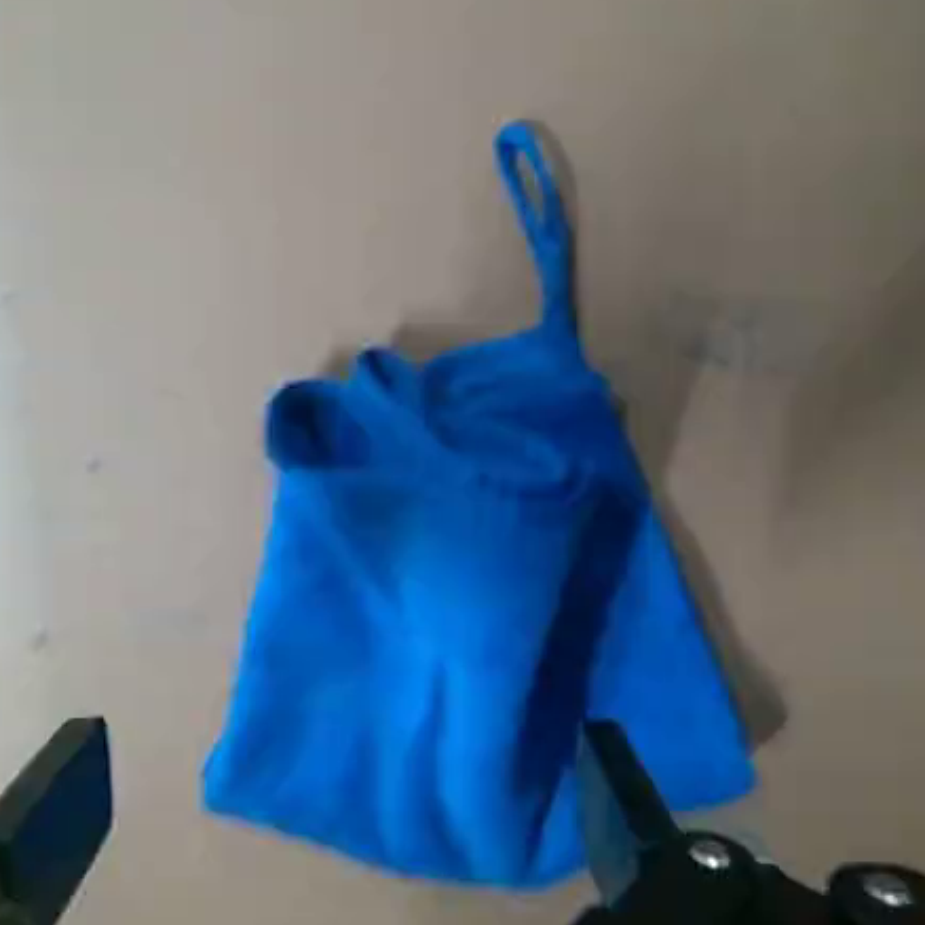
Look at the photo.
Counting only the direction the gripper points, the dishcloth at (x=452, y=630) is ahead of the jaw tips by 4 centimeters.
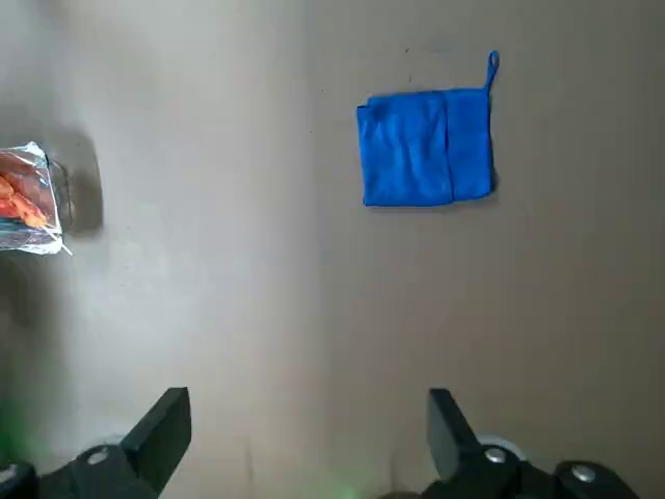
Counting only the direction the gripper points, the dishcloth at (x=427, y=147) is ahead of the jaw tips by 40 centimeters.
